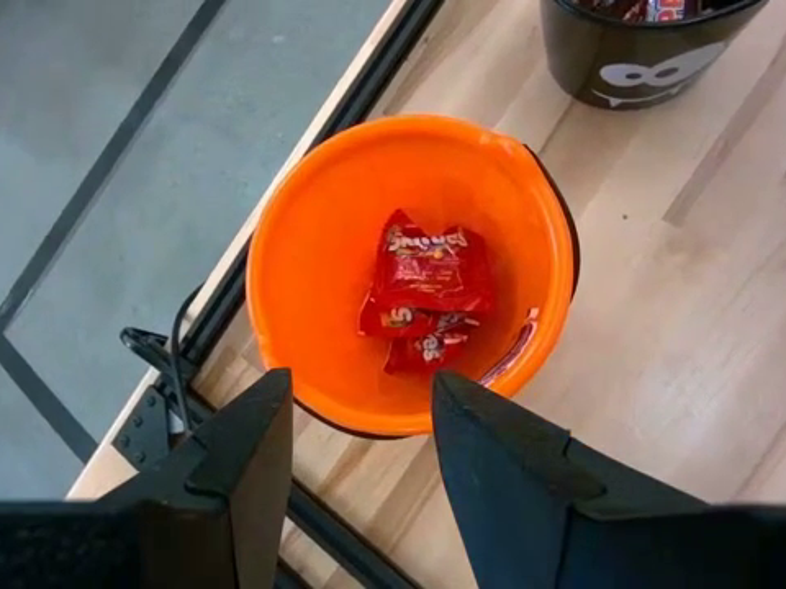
If the robot turned its wrist camera as little as possible so that the black bucket at (623, 64) ended up dead centre, would it turn left or right? right
For a person standing where the camera is and facing the same way, which hand, right or left, is farther from the black bucket at (623, 64)? left
